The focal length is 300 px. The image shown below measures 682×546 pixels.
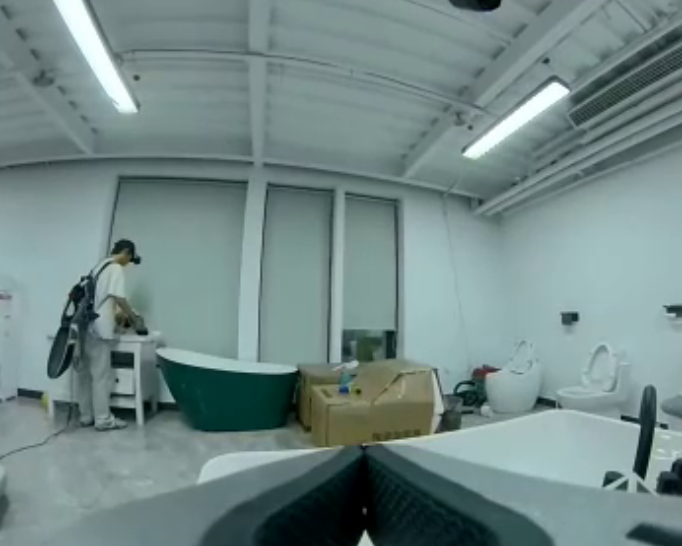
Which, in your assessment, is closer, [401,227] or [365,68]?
[365,68]

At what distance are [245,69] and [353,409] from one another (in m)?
2.78

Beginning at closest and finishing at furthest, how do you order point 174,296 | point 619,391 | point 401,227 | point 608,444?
point 608,444
point 619,391
point 174,296
point 401,227

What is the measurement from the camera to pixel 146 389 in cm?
249.9

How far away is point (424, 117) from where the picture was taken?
2.80 m

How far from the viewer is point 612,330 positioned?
2.41 metres

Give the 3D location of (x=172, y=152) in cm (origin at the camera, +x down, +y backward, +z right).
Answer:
(-141.1, -311.9, -193.7)

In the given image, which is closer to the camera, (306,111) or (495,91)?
(495,91)

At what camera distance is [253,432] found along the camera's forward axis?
7.872 feet

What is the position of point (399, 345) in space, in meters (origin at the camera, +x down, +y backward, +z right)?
(0.915, -3.604, 0.730)

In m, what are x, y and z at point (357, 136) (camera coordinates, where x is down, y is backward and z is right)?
(-1.533, -3.218, 0.177)

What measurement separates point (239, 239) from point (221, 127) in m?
1.28

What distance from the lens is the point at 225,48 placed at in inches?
78.63

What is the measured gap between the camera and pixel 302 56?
210.9 centimetres

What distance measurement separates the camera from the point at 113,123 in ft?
8.89

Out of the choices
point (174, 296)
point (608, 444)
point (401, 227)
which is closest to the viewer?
point (608, 444)

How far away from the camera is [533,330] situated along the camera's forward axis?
3512mm

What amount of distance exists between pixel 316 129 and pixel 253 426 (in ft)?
10.04

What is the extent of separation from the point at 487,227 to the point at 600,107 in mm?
2473

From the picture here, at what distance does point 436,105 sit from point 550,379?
344.6 cm

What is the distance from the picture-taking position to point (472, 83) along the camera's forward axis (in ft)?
7.39

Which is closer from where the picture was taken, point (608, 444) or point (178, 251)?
point (608, 444)

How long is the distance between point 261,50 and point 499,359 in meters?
4.58
